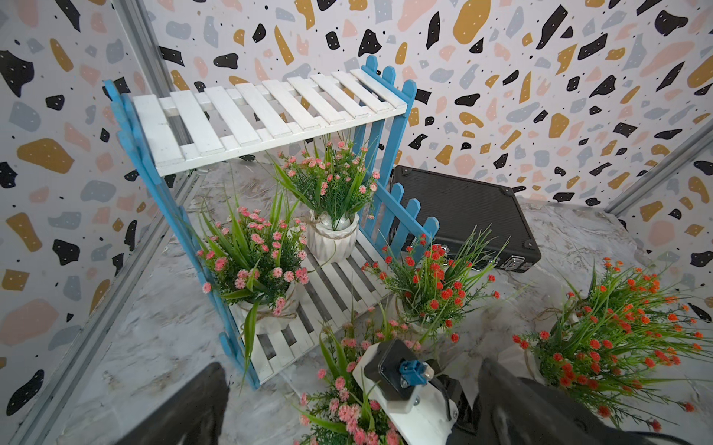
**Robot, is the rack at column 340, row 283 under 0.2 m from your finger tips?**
no

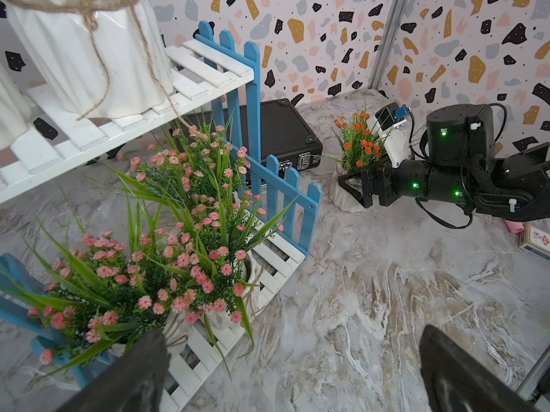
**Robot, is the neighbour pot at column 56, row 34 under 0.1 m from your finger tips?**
no

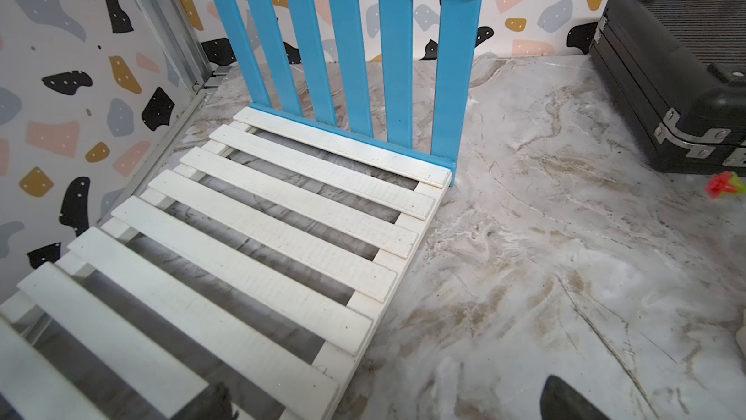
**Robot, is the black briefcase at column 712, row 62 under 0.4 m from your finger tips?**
yes

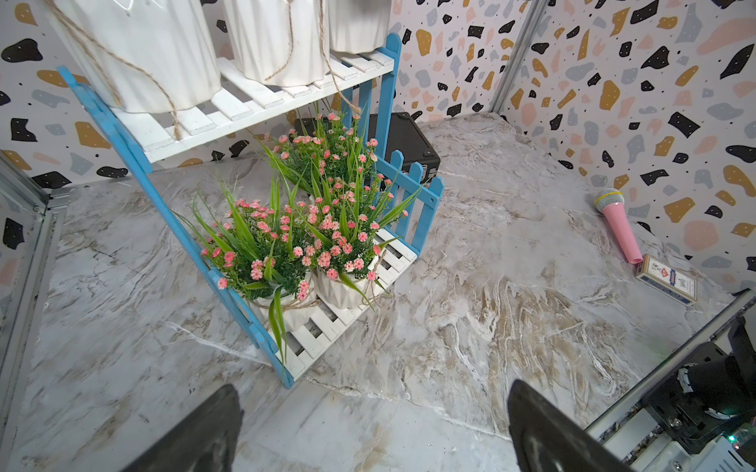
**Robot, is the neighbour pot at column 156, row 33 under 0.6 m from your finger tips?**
yes

